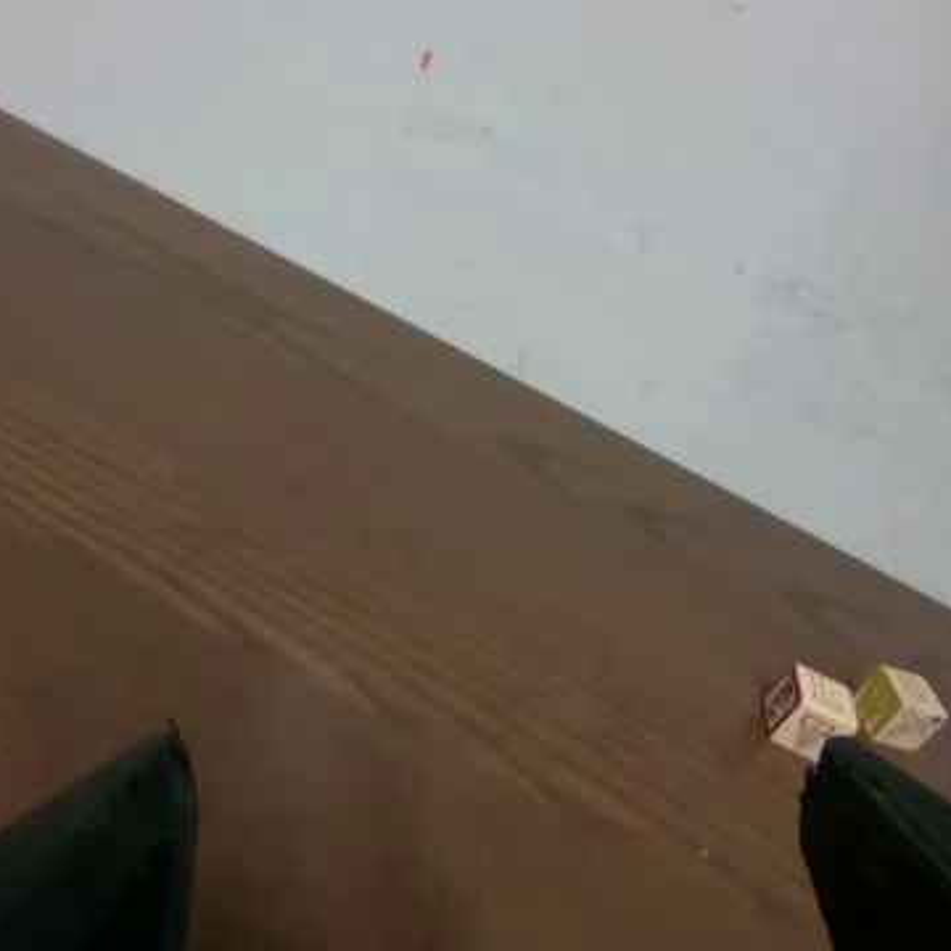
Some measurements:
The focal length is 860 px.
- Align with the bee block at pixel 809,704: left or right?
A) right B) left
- A) right
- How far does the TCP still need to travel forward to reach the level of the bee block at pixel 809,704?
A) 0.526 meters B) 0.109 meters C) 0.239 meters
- C) 0.239 meters
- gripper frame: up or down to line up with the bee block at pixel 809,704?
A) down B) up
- A) down
